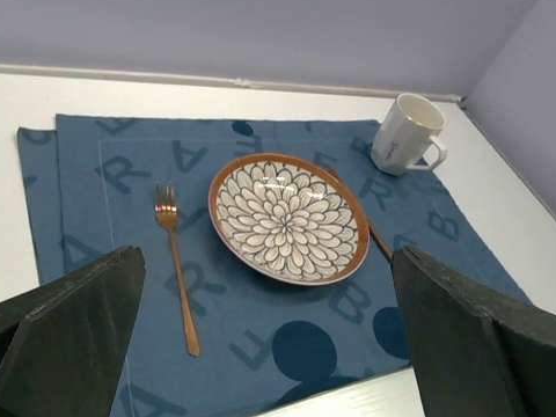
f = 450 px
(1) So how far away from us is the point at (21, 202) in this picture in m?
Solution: 0.489 metres
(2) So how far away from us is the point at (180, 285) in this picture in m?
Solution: 0.478 metres
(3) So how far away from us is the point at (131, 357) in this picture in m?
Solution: 0.418 metres
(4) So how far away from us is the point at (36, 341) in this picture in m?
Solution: 0.088 metres
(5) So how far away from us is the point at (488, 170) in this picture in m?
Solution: 0.836 metres
